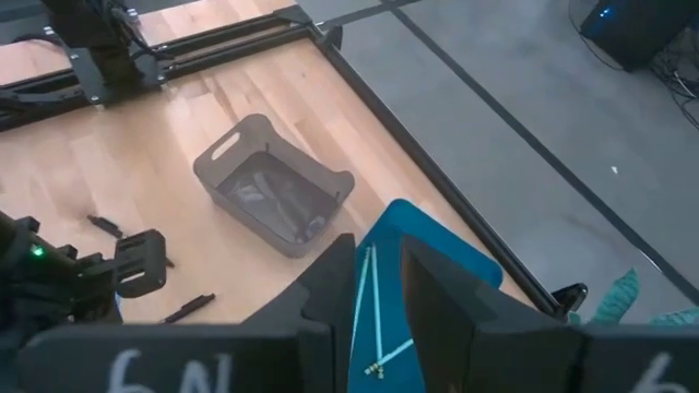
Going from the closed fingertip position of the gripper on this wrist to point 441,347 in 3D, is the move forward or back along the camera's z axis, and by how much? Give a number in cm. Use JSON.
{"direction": "back", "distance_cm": 3.6}

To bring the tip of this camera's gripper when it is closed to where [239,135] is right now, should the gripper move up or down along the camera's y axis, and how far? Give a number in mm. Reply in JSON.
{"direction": "up", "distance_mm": 108}

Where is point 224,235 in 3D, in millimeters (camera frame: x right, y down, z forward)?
(-181, 60, 524)

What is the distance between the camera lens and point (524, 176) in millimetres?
1832

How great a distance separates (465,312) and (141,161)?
0.61 metres

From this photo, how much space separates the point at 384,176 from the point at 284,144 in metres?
0.18

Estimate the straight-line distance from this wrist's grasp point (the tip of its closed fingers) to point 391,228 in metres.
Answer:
0.45

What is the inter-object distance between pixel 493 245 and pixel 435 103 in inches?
61.53

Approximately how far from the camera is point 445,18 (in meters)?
2.40

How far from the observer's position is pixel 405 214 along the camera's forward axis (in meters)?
0.54

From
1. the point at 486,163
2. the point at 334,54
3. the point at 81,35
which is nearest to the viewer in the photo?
the point at 81,35

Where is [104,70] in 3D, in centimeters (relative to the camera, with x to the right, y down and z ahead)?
(-39.6, -20.2, 57.3)

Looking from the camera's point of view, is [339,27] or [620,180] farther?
[620,180]

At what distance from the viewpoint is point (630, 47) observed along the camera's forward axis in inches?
93.53

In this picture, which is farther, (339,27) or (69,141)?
(339,27)

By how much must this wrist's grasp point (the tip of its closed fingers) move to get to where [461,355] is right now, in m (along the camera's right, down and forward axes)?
(0.010, 0.010, -0.046)

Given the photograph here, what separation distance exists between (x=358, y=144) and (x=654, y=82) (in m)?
2.82

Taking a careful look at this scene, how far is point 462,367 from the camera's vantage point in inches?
2.51

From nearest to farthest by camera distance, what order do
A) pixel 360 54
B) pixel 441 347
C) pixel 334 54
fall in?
1. pixel 441 347
2. pixel 334 54
3. pixel 360 54

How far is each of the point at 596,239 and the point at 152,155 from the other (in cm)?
192.4

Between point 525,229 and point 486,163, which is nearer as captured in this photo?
point 525,229

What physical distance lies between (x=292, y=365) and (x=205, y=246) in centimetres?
51.8

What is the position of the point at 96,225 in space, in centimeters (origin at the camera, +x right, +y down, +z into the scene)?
(-35.5, 4.4, 49.9)

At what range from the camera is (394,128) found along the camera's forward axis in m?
0.66

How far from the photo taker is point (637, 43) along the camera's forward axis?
7.662ft

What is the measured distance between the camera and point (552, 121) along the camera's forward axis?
2.06 m

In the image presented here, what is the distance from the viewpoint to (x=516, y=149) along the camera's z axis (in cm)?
191.7
